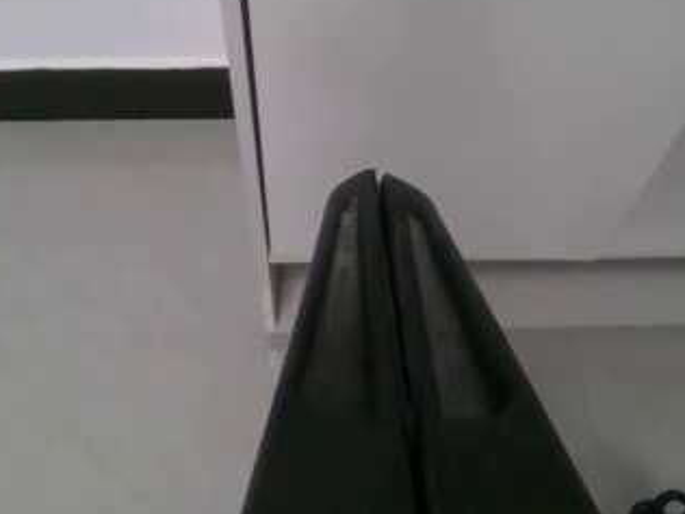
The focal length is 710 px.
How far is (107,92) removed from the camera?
742 millimetres

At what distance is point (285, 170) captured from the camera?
0.449m

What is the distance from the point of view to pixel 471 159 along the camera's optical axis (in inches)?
17.76

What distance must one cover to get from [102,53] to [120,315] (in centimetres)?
27.0

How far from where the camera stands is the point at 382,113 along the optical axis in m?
0.412

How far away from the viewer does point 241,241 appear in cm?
71.3

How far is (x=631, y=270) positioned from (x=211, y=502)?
0.444m

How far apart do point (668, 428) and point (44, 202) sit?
0.641m

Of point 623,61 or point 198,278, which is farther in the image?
point 198,278

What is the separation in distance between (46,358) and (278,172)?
1.097ft

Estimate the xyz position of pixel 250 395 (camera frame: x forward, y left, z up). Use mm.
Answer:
(640, 85, -124)

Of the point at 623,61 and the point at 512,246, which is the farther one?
the point at 512,246

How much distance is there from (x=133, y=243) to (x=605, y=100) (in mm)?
473

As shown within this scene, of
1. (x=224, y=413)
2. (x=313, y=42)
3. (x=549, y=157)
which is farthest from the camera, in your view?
(x=224, y=413)

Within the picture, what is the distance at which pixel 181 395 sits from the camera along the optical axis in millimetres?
635

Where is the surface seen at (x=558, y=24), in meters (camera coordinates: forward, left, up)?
(0.363, -0.110, 0.119)

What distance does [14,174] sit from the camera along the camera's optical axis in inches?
28.97

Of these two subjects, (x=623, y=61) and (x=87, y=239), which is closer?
(x=623, y=61)

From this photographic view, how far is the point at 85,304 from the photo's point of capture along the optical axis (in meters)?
0.671

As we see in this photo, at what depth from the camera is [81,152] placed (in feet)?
2.473

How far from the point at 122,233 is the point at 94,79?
16.8cm

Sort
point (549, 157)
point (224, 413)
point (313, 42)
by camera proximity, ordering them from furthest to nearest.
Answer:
point (224, 413) > point (549, 157) > point (313, 42)

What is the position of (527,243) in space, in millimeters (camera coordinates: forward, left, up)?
(540, -138, 10)
